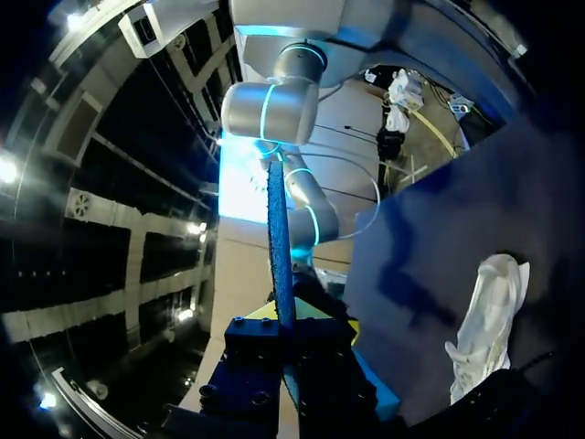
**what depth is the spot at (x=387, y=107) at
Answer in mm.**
2056

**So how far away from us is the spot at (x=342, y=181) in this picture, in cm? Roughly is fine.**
223

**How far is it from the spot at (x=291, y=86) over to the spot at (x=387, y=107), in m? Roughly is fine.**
2.57

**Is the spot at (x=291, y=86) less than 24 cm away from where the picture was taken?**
No.

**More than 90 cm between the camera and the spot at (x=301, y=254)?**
No.

